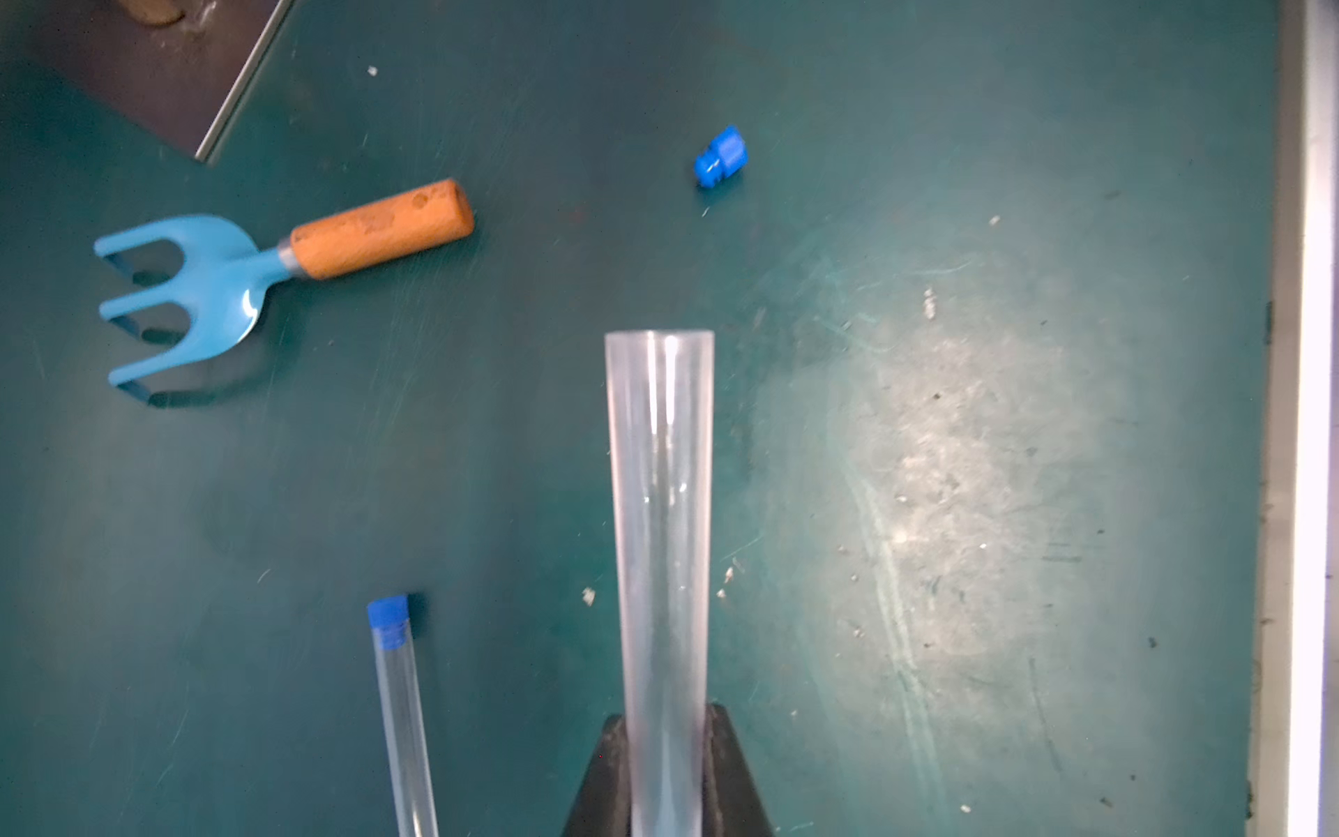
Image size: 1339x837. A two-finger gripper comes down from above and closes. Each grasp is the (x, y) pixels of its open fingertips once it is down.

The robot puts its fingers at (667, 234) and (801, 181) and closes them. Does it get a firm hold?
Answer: No

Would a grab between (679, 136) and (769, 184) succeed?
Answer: No

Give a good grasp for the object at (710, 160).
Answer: [[697, 130], [740, 197]]

